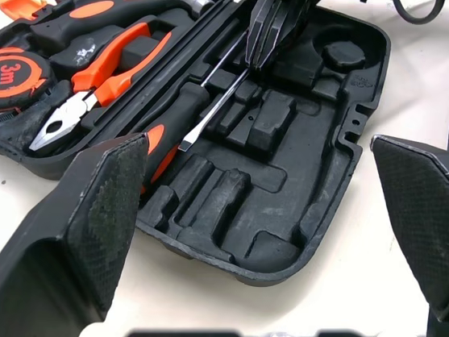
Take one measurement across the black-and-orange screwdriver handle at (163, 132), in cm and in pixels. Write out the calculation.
Physical size ≈ 2.1 cm
Edges: (151, 124), (179, 143)
Size in the image = √((179 - 151)² + (143 - 124)²) = 34 px
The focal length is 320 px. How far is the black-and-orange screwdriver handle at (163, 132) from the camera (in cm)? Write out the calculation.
Distance = focal length × physical size / size in the image = 320 × 2.1 / 34 = 19.8 cm
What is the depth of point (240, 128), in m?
0.224
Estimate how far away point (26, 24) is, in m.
0.240
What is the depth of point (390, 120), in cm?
25.8
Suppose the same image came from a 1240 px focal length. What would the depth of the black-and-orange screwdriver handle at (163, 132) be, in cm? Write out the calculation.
Distance = focal length × physical size / size in the image = 1240 × 2.1 / 34 = 76.6 cm
